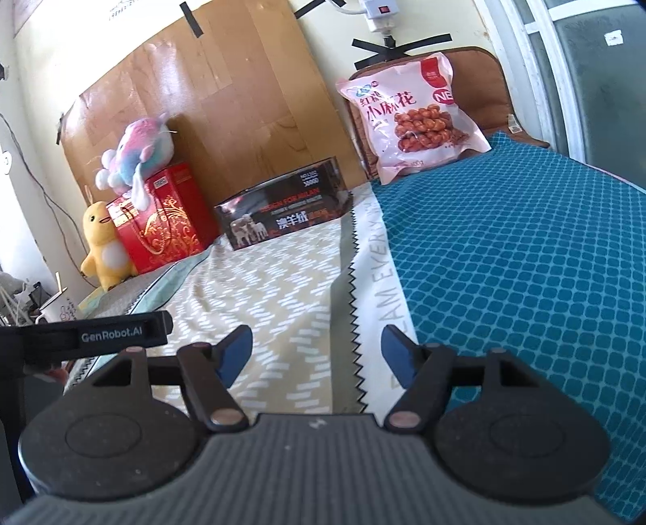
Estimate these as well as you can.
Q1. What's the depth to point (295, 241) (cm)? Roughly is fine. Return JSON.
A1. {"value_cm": 42}

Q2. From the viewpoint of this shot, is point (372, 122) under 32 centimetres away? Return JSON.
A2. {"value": false}

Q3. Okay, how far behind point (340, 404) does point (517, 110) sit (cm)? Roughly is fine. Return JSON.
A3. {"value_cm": 35}

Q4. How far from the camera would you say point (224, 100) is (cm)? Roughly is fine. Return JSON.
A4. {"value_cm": 57}

